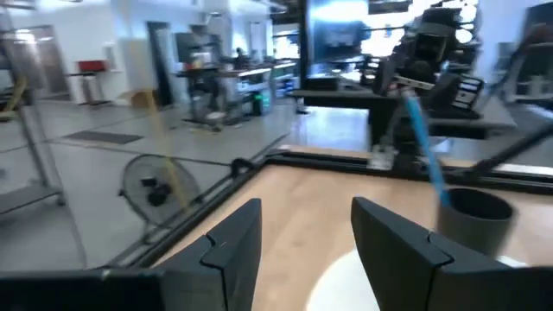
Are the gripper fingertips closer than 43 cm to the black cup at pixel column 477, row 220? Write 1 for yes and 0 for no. 1
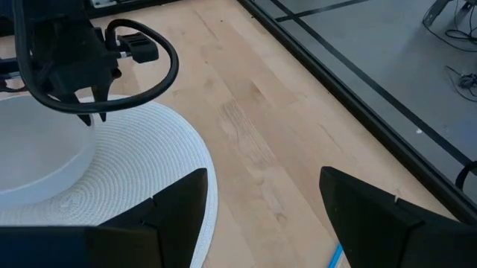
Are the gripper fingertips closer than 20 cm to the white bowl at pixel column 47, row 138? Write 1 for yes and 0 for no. 0
